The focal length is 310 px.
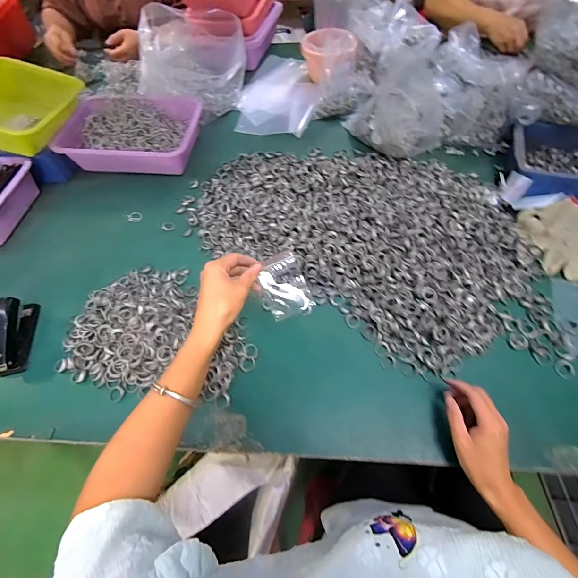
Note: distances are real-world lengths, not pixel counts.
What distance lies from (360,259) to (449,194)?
23.5cm

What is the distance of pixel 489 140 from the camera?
2.319ft

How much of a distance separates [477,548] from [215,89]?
1030 millimetres

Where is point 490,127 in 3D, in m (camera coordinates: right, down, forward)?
(0.466, -0.374, 0.689)

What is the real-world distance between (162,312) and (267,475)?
30.6cm

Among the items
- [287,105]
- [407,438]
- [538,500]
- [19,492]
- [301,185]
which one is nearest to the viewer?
[407,438]

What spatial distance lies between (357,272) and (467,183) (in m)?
0.342

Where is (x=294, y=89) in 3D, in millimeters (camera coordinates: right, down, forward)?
(19, -586, 892)

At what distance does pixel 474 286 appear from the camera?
519 millimetres

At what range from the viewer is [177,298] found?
548 millimetres

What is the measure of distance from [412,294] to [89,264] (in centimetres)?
62.3

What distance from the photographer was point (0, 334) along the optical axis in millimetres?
518

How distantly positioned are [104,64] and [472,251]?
108.0 cm

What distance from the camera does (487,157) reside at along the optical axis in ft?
2.355

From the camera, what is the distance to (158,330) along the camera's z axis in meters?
0.493

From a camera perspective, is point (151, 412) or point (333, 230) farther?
point (333, 230)

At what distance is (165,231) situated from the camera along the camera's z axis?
2.159ft

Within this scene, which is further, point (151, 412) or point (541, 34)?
point (541, 34)

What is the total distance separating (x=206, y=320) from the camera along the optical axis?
0.357 m

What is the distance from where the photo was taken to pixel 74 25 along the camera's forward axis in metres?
1.088

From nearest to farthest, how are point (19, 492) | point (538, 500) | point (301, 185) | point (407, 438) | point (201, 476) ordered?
point (407, 438)
point (201, 476)
point (301, 185)
point (538, 500)
point (19, 492)

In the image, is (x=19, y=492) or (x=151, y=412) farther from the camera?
(x=19, y=492)

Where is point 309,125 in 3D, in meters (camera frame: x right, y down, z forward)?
(0.055, -0.438, 0.817)
